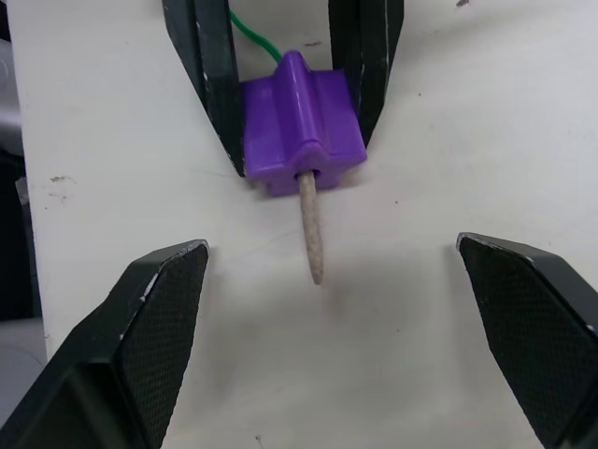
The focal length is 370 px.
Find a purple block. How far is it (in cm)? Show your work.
Pixel: (302, 126)
Opposite edges: (288, 53), (307, 170)
Size in pixels = √((307 - 288)² + (170 - 53)²) = 119 px
Real size ≈ 3.1 cm
Distance = focal length · real size / size in pixels = 370 · 3.1 / 119 = 9.6 cm
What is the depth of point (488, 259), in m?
0.086
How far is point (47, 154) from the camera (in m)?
0.116
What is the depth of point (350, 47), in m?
0.100
